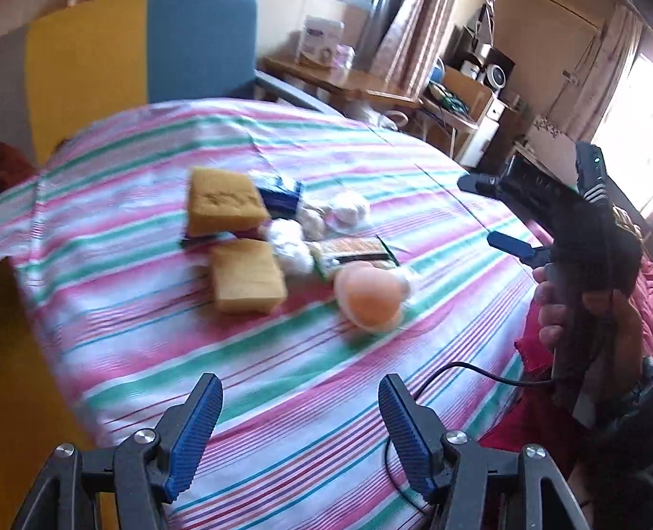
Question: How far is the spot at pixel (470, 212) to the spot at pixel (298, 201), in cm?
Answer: 37.4

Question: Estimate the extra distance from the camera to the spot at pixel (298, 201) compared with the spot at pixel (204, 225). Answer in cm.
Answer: 11.5

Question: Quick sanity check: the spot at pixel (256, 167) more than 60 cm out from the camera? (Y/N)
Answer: N.

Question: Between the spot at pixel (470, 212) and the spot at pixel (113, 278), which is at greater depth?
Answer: spot at pixel (470, 212)

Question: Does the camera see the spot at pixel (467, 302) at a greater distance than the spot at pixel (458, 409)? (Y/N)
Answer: Y.

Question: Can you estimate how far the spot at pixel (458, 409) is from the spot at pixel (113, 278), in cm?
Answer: 36.0

